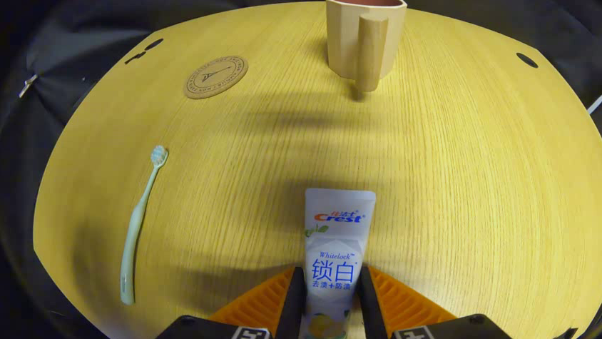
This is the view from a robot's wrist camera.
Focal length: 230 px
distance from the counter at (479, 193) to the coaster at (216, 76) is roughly 328 mm
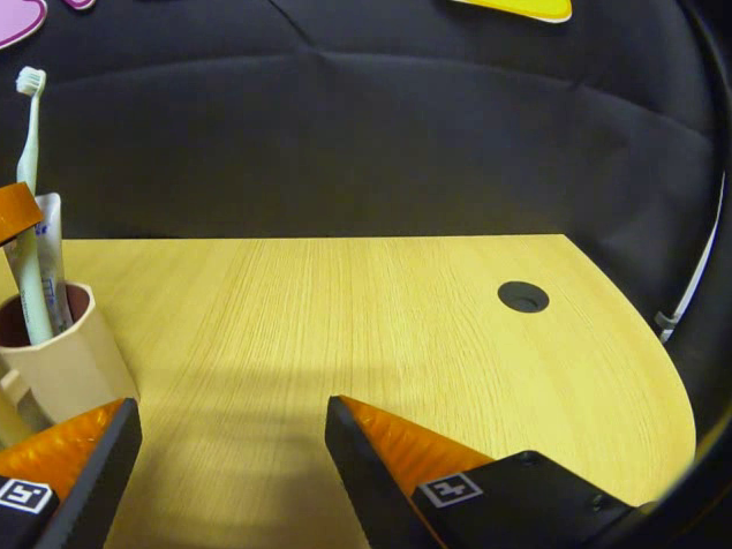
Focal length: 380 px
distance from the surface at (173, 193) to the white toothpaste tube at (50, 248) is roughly 250 mm
